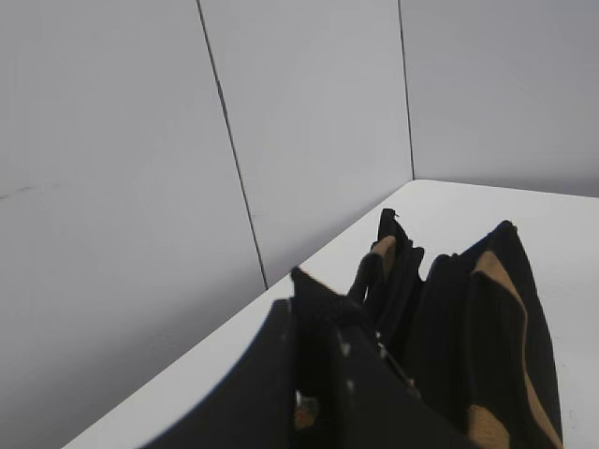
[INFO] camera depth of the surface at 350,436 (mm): 64
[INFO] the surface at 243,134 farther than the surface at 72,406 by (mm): 85
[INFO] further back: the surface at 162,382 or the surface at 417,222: surface at 417,222
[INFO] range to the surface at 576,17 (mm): 586
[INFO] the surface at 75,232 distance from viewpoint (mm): 465
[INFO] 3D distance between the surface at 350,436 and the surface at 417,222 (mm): 630
